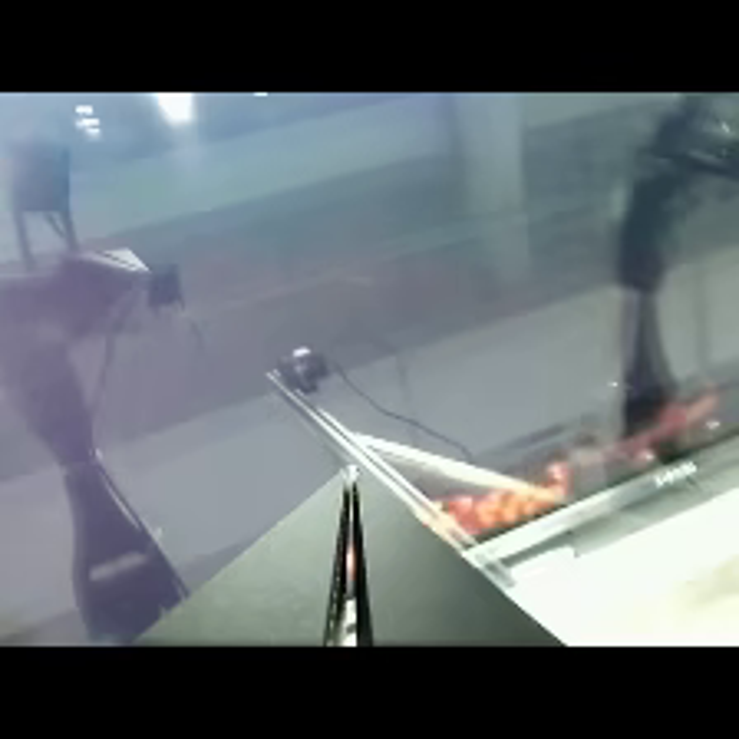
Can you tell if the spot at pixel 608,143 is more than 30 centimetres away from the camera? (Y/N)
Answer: Y.
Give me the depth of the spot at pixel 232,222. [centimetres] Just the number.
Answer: 33.8
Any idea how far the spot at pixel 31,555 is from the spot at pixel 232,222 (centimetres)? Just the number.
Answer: 17.0
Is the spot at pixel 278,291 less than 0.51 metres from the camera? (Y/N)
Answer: Y.
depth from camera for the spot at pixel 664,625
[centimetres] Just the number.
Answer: 48.7
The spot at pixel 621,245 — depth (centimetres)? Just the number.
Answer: 41.0
